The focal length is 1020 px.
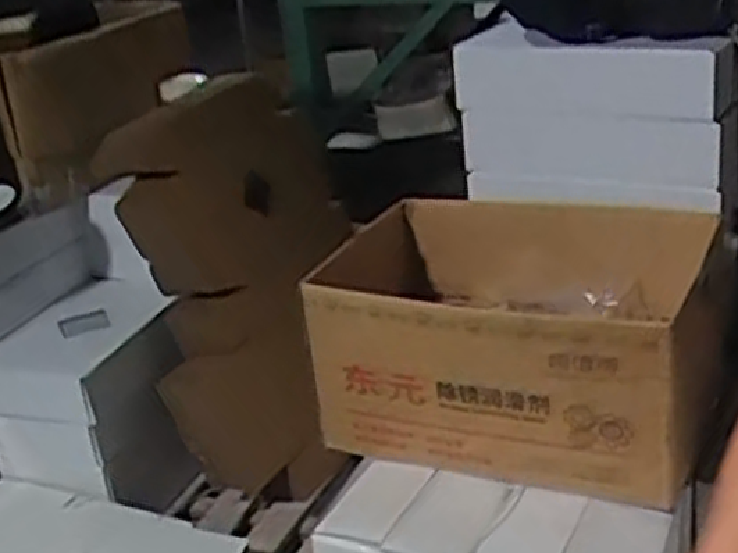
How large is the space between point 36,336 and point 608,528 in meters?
1.116

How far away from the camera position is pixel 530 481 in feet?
3.549

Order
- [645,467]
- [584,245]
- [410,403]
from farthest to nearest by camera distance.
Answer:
1. [584,245]
2. [410,403]
3. [645,467]

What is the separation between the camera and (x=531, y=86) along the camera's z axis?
1267 mm

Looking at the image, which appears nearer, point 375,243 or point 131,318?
point 375,243

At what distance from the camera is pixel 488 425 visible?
106.7 cm

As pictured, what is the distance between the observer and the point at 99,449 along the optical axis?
1528mm

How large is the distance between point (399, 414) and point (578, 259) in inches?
12.31

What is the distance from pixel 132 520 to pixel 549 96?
90.9 cm

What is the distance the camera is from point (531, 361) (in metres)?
1.005

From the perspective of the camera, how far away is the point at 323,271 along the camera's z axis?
115.3 centimetres

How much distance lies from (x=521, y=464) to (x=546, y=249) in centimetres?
30.9

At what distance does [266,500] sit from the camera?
1732 millimetres

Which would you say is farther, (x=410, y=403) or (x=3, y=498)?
(x=3, y=498)

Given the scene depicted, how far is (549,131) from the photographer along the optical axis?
1.265 m

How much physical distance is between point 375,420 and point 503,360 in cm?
18.6

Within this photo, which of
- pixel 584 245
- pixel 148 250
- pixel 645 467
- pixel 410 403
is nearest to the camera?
pixel 645 467

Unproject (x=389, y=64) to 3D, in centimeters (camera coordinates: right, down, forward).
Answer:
(5.8, -58.5, 281.5)

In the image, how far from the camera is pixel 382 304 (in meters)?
1.067

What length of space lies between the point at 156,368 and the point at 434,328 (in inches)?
27.54

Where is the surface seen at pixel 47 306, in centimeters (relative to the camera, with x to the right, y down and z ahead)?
(-56.3, 5.2, 179.0)

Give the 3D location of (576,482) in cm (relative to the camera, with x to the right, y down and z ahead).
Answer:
(21.4, 21.3, 105.3)

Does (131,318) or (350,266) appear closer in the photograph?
(350,266)
